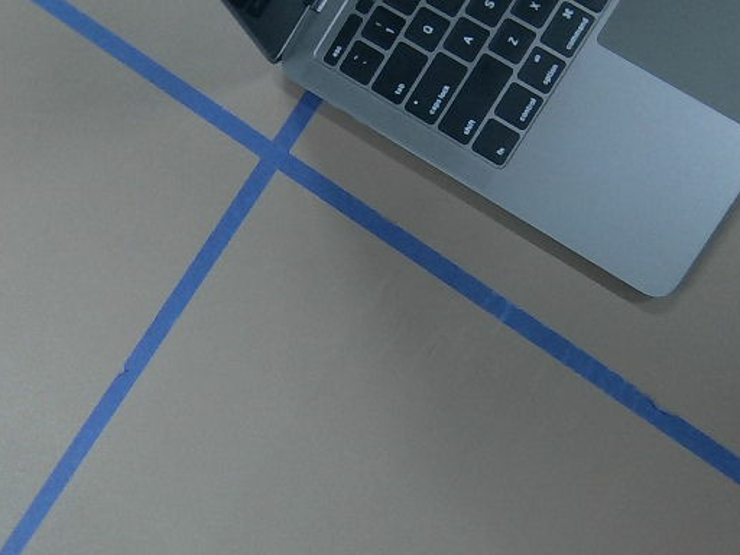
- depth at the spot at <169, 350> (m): 0.337
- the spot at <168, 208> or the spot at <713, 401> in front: spot at <713, 401>
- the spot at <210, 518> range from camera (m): 0.328
